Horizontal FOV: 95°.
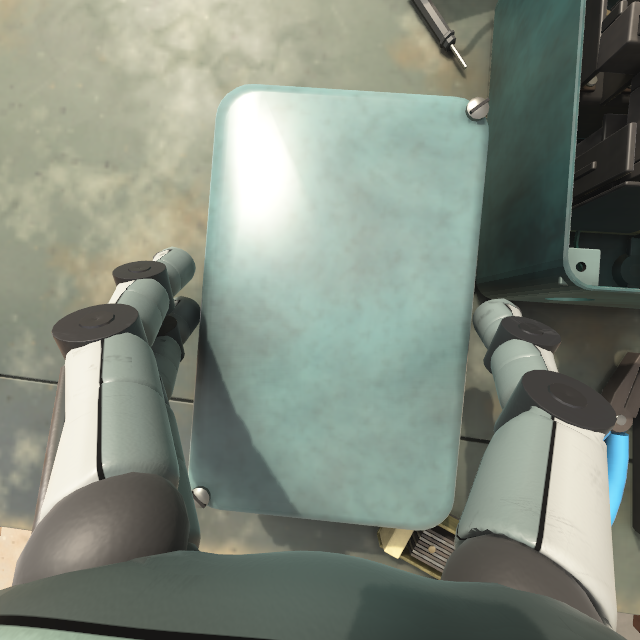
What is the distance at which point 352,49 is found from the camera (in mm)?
179

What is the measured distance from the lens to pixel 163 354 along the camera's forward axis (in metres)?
0.100

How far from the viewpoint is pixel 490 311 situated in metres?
0.117

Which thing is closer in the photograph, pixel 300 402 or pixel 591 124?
pixel 300 402

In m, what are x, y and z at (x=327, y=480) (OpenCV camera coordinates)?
(0.003, 0.065, 0.118)

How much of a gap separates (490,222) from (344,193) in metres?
0.094

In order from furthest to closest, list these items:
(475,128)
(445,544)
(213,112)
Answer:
(213,112) → (445,544) → (475,128)

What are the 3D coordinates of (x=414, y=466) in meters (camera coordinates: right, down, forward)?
(0.038, 0.058, 0.117)

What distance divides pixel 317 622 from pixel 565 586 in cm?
3.9

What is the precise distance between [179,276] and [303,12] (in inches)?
7.52

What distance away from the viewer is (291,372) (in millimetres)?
117

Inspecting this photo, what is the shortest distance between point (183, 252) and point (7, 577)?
5.144 ft

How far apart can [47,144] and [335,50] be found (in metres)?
0.190

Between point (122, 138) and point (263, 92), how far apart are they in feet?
0.407

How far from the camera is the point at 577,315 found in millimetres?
175

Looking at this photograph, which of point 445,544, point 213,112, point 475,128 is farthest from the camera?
point 213,112

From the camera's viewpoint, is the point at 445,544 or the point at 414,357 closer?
the point at 414,357

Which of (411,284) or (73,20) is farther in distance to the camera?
(73,20)

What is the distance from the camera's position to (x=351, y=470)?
0.385ft

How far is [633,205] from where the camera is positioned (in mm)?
133

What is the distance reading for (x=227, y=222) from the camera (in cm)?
11.7

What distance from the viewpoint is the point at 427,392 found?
11.6 centimetres

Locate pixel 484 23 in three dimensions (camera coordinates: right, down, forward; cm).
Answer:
(10.0, -17.9, 17.7)
